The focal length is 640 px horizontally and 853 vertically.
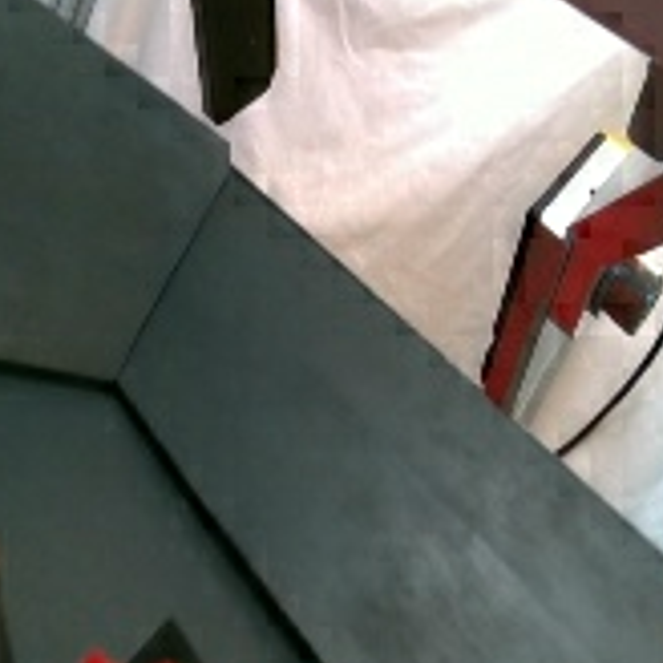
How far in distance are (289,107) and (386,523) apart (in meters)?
0.403

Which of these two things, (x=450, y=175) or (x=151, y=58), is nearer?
(x=450, y=175)

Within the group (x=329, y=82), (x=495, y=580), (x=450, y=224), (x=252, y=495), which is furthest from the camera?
(x=329, y=82)

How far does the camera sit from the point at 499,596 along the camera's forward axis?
1.270 ft

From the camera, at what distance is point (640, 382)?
51.6 centimetres

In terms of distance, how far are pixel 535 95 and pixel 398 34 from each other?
162mm

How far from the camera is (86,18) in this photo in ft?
2.979

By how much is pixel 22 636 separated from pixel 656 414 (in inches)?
18.19

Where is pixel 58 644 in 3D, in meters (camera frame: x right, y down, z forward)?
(-0.118, 0.102, 0.269)

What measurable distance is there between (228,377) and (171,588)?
153 millimetres

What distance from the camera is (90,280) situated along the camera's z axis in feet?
1.514

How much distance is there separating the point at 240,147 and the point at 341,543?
410 millimetres

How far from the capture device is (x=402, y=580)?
39.1cm

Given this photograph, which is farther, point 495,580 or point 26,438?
point 495,580

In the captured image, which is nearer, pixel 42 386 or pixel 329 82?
pixel 42 386

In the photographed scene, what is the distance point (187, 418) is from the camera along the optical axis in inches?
17.94

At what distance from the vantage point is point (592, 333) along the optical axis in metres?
0.544

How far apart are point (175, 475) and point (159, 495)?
2.5cm

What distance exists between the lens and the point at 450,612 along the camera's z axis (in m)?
0.381

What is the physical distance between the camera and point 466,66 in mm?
619

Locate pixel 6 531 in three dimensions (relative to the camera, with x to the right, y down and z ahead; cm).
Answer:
(-15.6, 7.2, 29.9)

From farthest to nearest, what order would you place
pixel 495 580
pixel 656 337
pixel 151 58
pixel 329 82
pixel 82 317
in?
pixel 151 58, pixel 329 82, pixel 656 337, pixel 82 317, pixel 495 580

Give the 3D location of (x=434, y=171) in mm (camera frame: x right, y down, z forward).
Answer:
(99, -115, 611)
